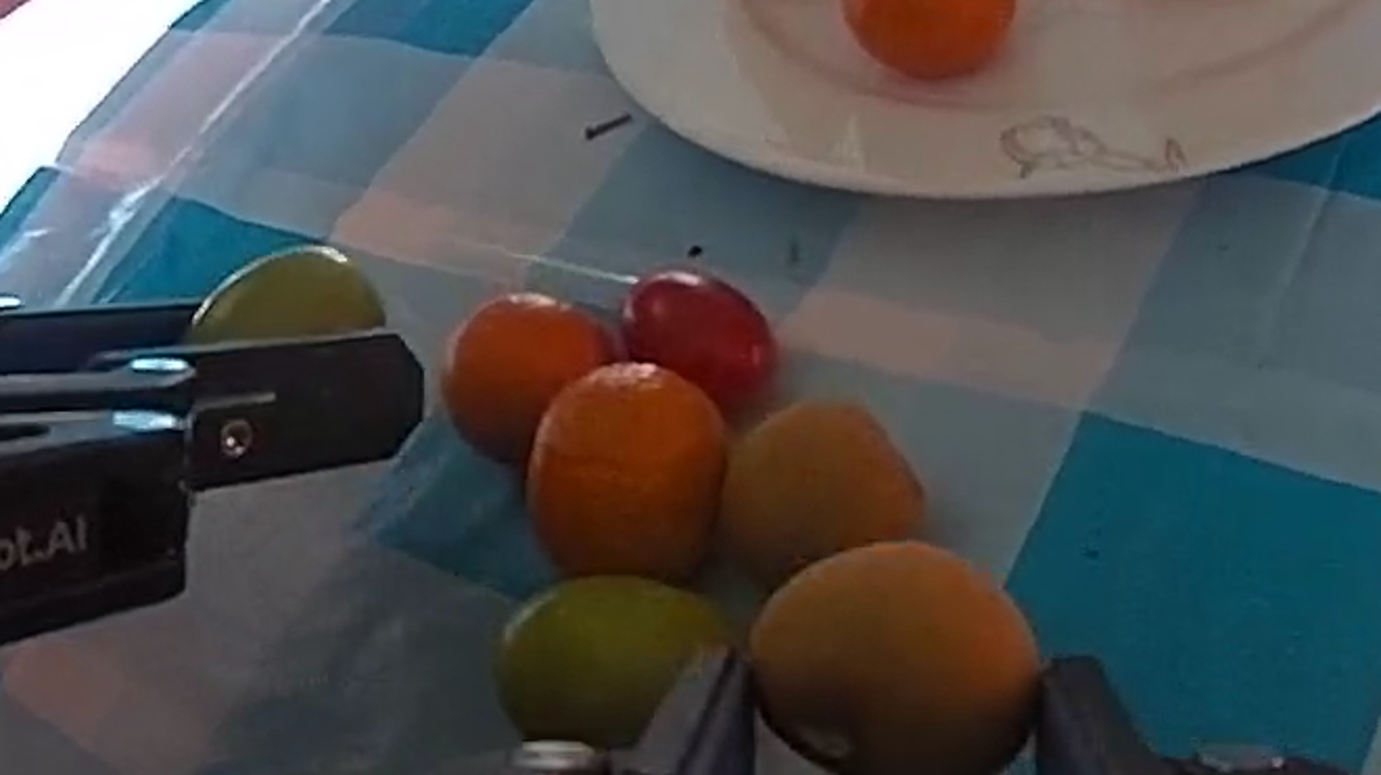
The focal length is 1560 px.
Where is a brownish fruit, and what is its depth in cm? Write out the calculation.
Location: (815, 487)
Endpoints: (717, 518), (903, 454)
Apparent size = √((903 - 717)² + (518 - 454)²) = 197 px
True size ≈ 2.8 cm
Distance = focal length · true size / apparent size = 1560 · 2.8 / 197 = 22.2 cm
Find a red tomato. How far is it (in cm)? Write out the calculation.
Location: (703, 329)
Endpoints: (631, 289), (776, 380)
Apparent size = √((776 - 631)² + (380 - 289)²) = 171 px
True size ≈ 2.9 cm
Distance = focal length · true size / apparent size = 1560 · 2.9 / 171 = 26.5 cm
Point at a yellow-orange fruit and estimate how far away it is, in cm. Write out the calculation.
Location: (895, 669)
Endpoints: (798, 570), (999, 771)
Apparent size = √((999 - 798)² + (771 - 570)²) = 284 px
True size ≈ 2.7 cm
Distance = focal length · true size / apparent size = 1560 · 2.7 / 284 = 14.8 cm
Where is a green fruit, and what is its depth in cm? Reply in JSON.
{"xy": [606, 656], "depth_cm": 19.9}
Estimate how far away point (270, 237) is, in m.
0.319
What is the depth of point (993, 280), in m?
0.259
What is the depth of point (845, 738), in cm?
13.9
